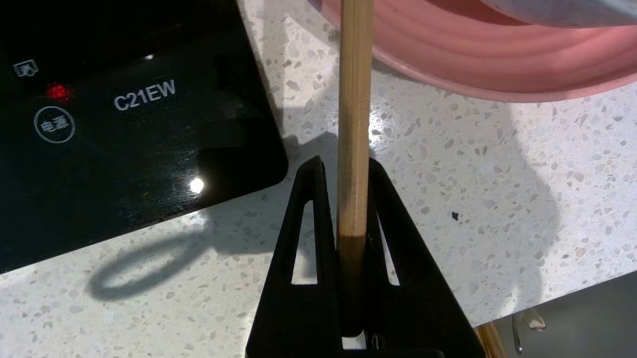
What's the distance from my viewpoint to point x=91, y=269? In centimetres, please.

About 14.4 centimetres.

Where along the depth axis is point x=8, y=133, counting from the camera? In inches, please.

About 4.8 inches.

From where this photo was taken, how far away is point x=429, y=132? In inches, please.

About 5.9 inches.

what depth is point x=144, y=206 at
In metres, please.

About 0.135 metres.

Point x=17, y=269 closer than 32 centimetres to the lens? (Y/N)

Y.

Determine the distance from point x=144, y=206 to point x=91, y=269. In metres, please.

About 0.038 metres.

